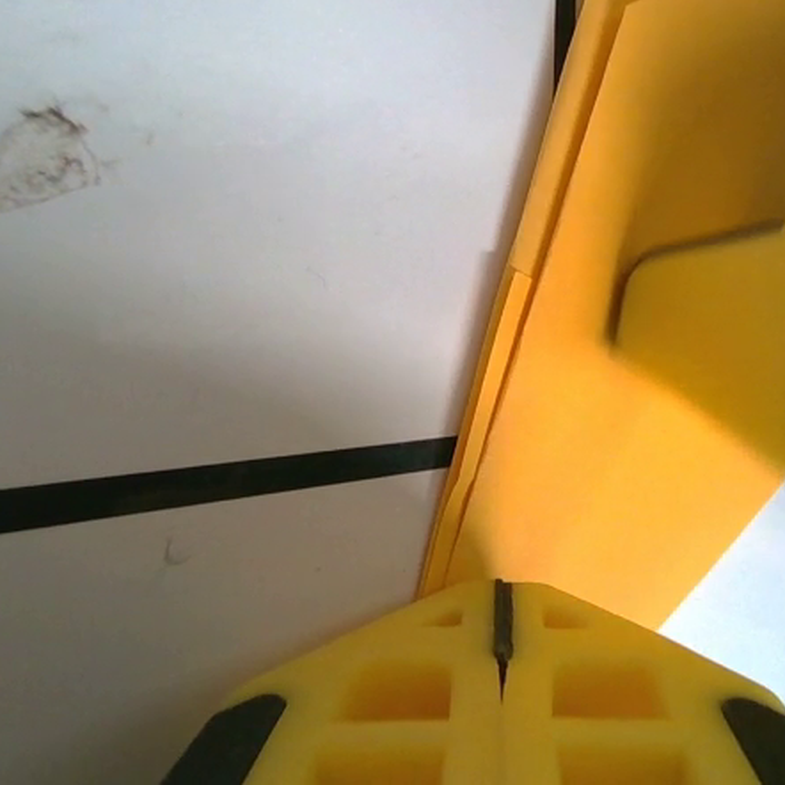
Q1. Can you confirm the jaws are lined up with the folded sheet @ 673,199 to within 0.03 m?
1. No
2. Yes
A1. 1

Q2. Distance from the jaw tips to the folded sheet @ 673,199 along the approach axis?
1. 0.042 m
2. 0.113 m
3. 0.069 m
A2. 1

